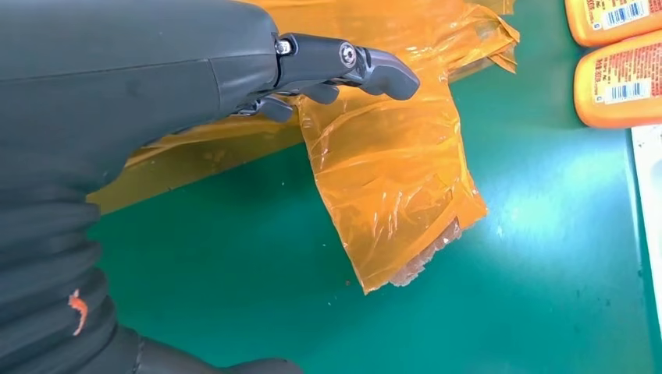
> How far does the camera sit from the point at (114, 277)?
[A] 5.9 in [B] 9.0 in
[A] 5.9 in
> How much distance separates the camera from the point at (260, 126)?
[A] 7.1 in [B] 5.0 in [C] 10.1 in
[A] 7.1 in
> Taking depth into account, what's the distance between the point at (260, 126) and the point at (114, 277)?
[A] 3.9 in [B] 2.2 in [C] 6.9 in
[A] 3.9 in
